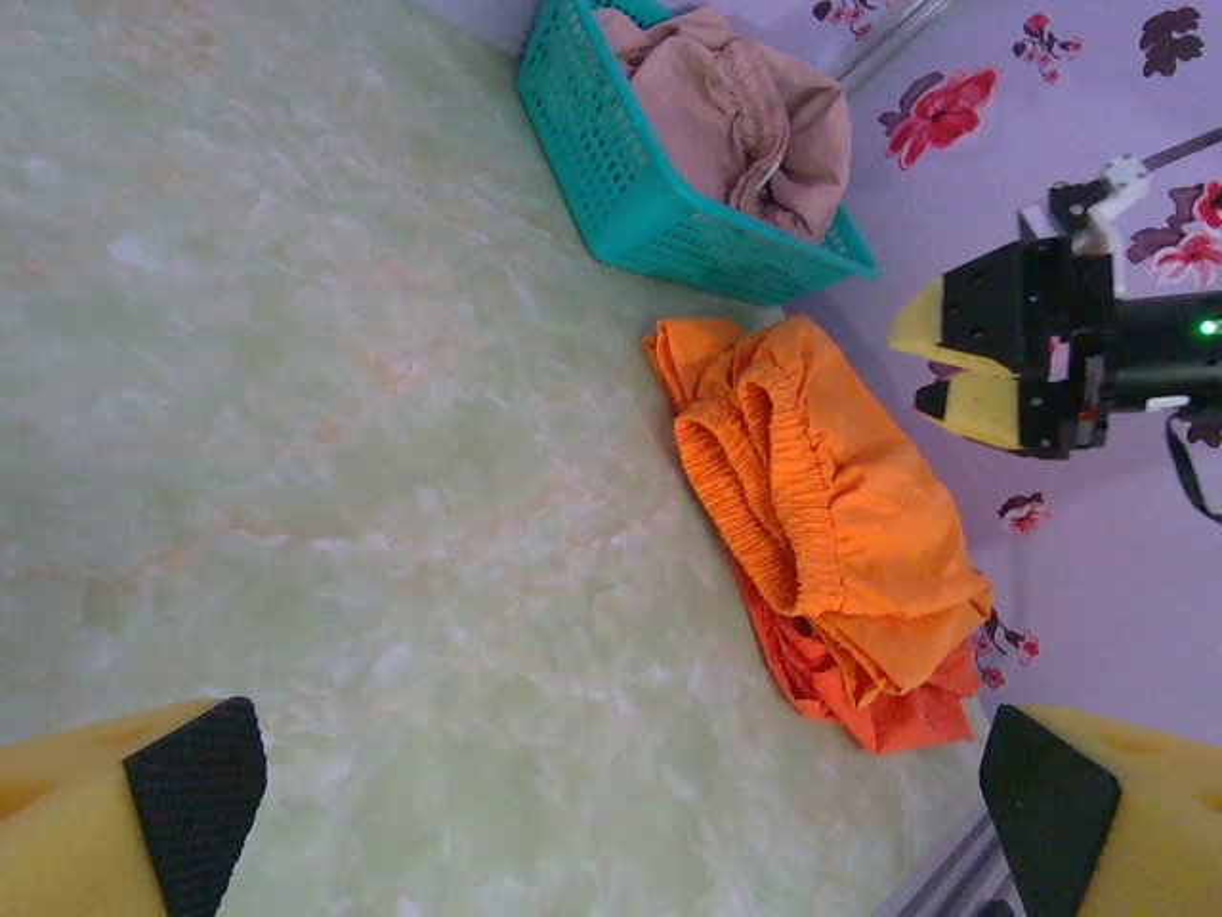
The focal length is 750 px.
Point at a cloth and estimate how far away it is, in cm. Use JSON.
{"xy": [867, 597], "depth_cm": 48.2}
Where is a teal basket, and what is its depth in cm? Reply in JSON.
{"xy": [642, 220], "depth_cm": 53.0}
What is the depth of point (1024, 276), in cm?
33.7
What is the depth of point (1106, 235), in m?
0.373
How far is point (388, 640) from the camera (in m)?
0.309
